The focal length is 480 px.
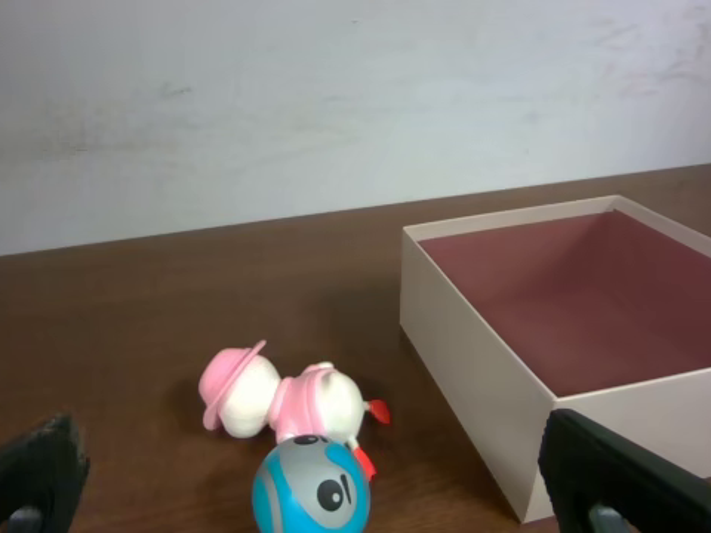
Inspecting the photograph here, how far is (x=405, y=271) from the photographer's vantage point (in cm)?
39.4

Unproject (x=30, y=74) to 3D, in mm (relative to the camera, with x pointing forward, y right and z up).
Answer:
(484, -347, 205)

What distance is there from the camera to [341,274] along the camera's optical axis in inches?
19.61

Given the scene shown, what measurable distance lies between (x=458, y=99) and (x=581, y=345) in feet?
1.187

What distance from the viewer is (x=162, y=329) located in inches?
16.55

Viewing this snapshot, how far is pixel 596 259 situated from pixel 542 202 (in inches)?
9.15

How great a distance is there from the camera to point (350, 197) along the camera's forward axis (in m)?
0.645

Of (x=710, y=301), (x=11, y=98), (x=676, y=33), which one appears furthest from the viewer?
(x=676, y=33)

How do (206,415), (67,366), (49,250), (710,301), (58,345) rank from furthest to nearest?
1. (49,250)
2. (58,345)
3. (67,366)
4. (710,301)
5. (206,415)

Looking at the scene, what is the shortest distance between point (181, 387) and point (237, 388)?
0.093 m

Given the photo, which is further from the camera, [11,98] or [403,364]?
[11,98]

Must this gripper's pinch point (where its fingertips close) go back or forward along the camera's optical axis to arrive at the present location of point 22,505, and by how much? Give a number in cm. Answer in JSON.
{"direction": "back", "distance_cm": 2.2}

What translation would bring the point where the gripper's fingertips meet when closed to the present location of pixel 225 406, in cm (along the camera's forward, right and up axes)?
(19.2, -7.1, -5.1)

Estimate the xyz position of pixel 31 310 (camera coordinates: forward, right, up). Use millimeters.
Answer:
(455, -324, -44)

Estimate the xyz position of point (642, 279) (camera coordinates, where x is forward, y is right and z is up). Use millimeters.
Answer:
(408, 232, -10)

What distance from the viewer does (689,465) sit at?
27.7cm

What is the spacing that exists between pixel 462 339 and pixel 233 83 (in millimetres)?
404

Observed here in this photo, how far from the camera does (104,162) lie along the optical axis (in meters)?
0.544

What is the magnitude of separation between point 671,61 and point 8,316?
86.0cm

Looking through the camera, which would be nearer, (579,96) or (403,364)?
(403,364)

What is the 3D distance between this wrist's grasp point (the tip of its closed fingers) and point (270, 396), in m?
0.212

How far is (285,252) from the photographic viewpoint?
546 mm

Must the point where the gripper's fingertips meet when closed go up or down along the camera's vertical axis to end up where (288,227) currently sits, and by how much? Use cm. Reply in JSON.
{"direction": "up", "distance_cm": 8.4}

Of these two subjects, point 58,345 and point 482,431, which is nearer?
point 482,431

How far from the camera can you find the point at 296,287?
0.480m

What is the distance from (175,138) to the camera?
553 mm

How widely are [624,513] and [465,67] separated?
607mm
